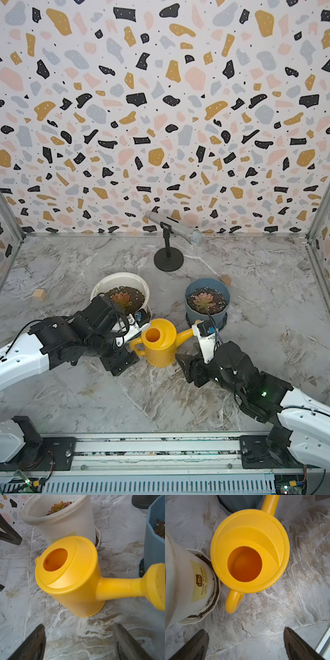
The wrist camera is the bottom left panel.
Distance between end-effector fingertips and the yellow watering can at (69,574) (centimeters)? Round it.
6 cm
